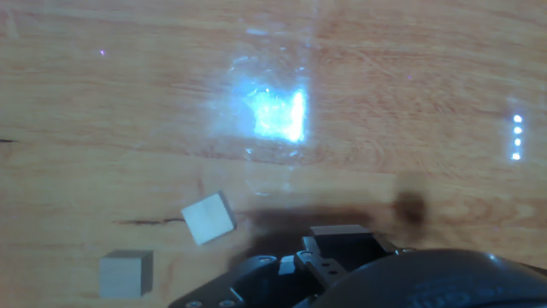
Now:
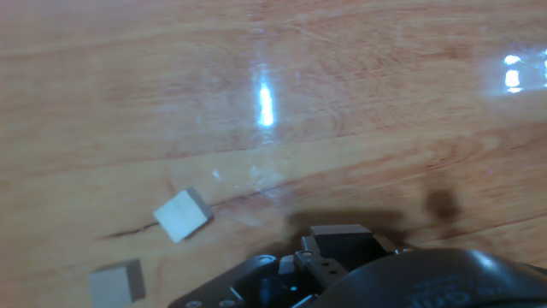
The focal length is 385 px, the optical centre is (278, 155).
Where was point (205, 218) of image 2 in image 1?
[232, 226]
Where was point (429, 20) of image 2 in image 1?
[493, 77]
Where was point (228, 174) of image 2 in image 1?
[260, 185]
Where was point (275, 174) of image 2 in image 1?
[307, 196]
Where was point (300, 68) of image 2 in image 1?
[355, 96]
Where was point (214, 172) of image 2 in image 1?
[246, 180]
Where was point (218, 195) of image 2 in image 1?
[245, 204]
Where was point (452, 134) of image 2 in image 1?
[491, 195]
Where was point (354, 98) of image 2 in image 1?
[402, 137]
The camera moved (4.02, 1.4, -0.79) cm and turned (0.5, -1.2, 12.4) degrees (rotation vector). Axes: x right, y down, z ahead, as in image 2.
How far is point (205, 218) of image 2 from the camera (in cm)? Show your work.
Same point in image 1: (232, 226)
Lens distortion: small
Corrected for the turn = (232, 226) rotated by (-0.5, 1.2, -12.4) degrees = (257, 237)
Shift in x = 257 - 205 = 52 px
Pixels from centre = 257 - 278 = -21 px
Depth = (focal length * move right - pixels from centre * move ahead) / shift = (385 * 4.02 - (-21) * (-0.79)) / 52 = (1547.7 - 16.59) / 52 = 1531.11 / 52 = 29.4 cm
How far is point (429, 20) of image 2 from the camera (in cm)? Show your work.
Same point in image 1: (493, 77)
Lens distortion: small
Corrected for the turn = (493, 77) rotated by (-0.5, 1.2, -12.4) degrees = (481, 34)
Shift in x = 481 - 429 = 52 px
Pixels from centre = 481 - 278 = 203 px
Depth = (focal length * move right - pixels from centre * move ahead) / shift = (385 * 4.02 - 203 * (-0.79)) / 52 = (1547.7 - (-160.37)) / 52 = 1708.07 / 52 = 32.8 cm
